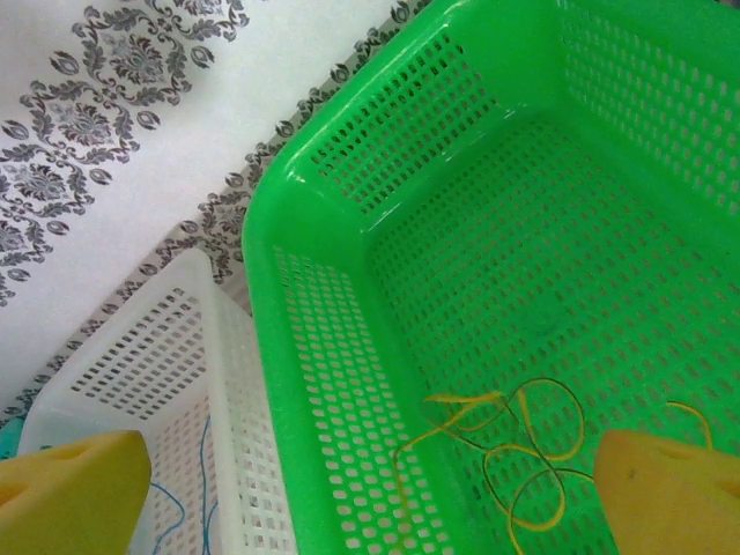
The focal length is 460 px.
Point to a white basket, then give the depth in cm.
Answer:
(214,382), 26.9 cm

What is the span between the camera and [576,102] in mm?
295

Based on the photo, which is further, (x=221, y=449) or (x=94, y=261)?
(x=94, y=261)

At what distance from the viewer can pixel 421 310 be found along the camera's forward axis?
0.325 m

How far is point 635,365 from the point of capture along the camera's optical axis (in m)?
0.230

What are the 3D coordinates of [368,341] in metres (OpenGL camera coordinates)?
(-0.001, -0.041, -0.317)

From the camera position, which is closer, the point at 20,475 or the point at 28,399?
the point at 20,475

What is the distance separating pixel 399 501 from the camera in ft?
0.774

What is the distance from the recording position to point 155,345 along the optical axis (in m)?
0.403

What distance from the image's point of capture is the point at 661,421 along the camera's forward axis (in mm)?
214

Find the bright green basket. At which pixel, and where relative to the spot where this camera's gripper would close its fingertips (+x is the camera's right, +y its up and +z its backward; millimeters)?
[272, 266], offset (-67, 46, -214)

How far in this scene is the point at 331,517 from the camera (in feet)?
0.664

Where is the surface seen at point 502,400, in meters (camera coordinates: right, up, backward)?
(0.077, -0.069, -0.264)

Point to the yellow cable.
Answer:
(510, 449)

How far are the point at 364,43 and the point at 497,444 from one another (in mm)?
285

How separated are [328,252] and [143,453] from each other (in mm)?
269

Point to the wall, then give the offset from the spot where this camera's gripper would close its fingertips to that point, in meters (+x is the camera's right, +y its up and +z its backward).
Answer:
(116, 69), offset (-0.165, 0.173, -0.198)

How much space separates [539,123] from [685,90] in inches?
5.08

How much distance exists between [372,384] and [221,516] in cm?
11.2

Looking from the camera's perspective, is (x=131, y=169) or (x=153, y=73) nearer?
(x=153, y=73)

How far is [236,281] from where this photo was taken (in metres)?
0.445
